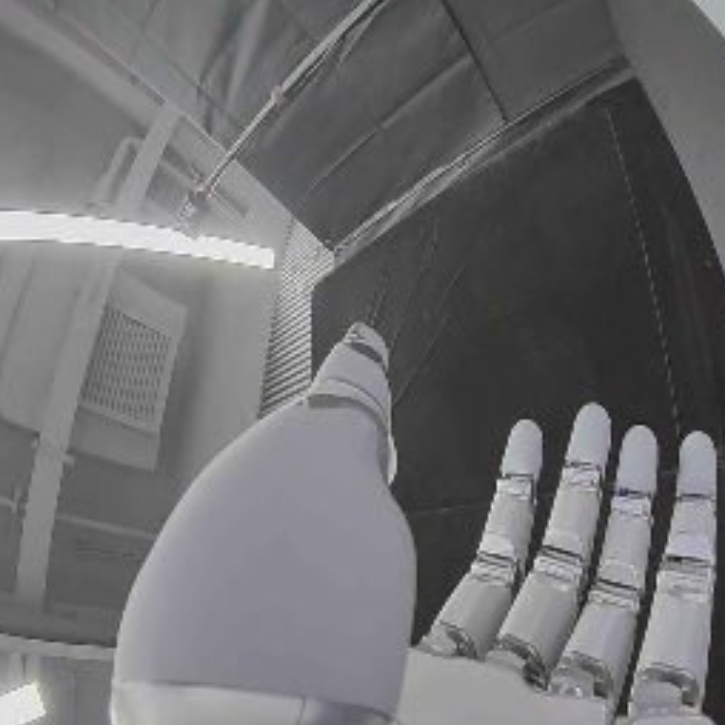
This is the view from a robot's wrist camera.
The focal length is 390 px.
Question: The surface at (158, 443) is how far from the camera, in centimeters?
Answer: about 189.7 centimeters

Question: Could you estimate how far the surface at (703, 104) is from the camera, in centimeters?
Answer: about 28.0 centimeters

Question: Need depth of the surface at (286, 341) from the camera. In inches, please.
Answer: about 61.4 inches

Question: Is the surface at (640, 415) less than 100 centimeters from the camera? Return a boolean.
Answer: true

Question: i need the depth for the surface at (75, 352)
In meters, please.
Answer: about 1.567 meters

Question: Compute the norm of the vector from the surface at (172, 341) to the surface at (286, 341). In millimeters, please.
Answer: about 927 millimeters

